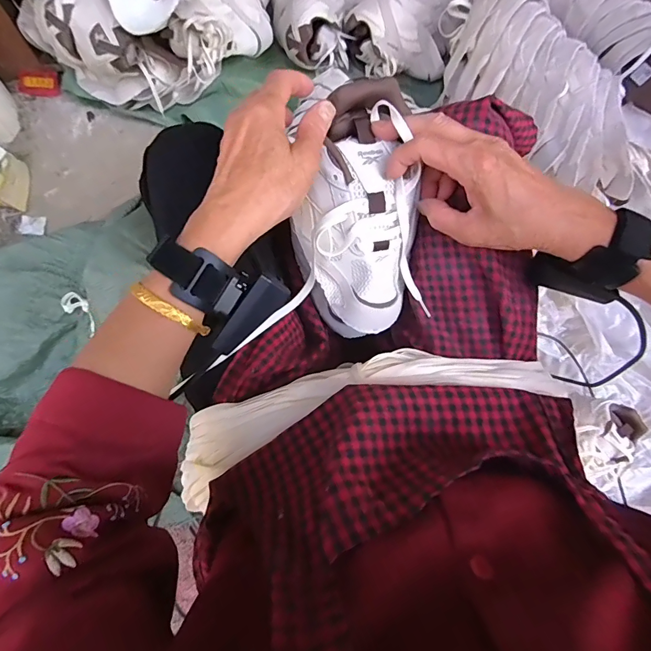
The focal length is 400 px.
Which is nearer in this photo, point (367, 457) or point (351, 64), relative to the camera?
point (367, 457)

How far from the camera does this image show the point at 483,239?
0.319 meters

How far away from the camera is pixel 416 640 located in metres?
0.164

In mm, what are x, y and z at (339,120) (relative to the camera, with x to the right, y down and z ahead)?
(12, -178, 343)

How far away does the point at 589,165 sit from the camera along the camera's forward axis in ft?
2.223

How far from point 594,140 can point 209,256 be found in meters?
0.702

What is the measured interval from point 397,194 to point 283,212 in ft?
0.381

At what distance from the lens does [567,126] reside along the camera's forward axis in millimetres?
640

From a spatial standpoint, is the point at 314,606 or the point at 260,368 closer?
the point at 314,606

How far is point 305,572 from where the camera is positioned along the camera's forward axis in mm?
198

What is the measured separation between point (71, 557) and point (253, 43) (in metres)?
0.885

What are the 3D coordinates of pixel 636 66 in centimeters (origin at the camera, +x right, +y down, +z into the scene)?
(51.5, -43.0, 65.6)

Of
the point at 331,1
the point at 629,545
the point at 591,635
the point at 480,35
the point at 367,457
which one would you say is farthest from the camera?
the point at 331,1

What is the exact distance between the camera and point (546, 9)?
0.654m

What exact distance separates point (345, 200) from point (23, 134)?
93.9 cm

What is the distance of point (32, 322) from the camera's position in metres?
0.633

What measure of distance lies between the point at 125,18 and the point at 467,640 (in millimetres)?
842

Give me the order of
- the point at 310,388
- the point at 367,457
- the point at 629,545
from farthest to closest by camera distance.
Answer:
the point at 310,388, the point at 367,457, the point at 629,545

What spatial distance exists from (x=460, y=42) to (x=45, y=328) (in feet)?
2.900

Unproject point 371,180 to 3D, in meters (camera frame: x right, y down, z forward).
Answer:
(0.040, -0.124, 0.338)

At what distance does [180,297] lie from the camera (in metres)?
0.250

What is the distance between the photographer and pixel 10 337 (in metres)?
0.627

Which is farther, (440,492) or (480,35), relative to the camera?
(480,35)
